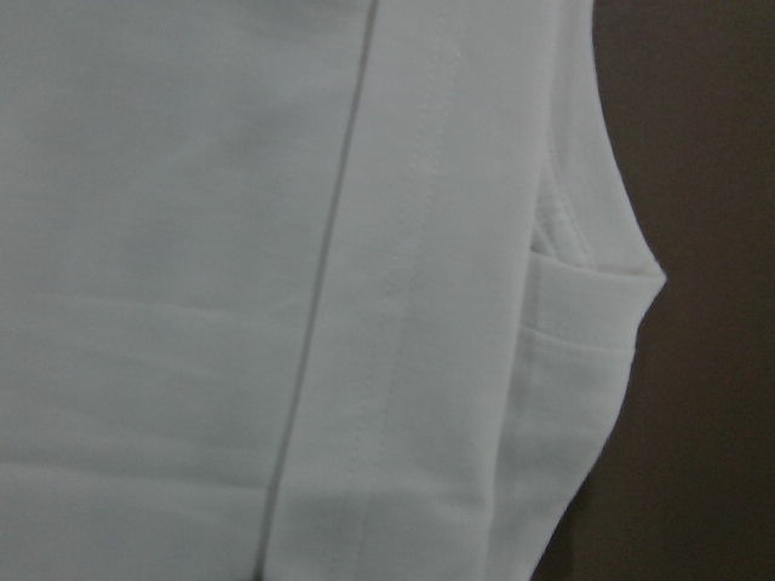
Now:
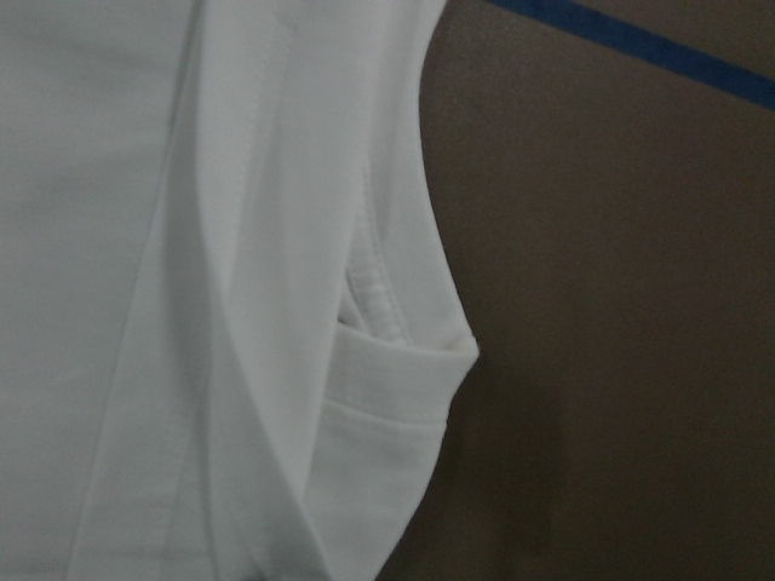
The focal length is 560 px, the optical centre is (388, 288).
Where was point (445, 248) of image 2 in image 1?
[621, 177]
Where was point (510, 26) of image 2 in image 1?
out of view
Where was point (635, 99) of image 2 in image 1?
out of view
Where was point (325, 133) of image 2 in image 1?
[506, 67]
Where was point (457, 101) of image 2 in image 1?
[624, 32]
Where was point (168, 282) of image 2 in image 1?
[371, 214]
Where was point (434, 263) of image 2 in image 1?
[614, 190]
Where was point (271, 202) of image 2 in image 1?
[460, 135]
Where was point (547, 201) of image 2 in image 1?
[716, 128]
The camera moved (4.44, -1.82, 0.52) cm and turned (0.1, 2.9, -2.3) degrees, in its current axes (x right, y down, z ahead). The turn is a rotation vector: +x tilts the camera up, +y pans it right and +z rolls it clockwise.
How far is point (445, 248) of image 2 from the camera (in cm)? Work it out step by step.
In image 1: (621, 177)
Lens distortion: small
Corrected for the turn = (621, 177) rotated by (-0.1, -2.9, 2.3) degrees = (592, 189)
Shift in x = 592 - 445 = 147 px
Pixels from centre = 592 - 388 = 204 px
Depth = (focal length × move right - pixels from centre × move ahead) / shift = (560 × 4.44 - 204 × 0.52) / 147 = (2486.4 - 106.08) / 147 = 2380.32 / 147 = 16.2 cm
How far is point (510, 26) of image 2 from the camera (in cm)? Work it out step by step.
In image 1: out of view, so can't triangulate
Estimated depth ≈ 16.9 cm
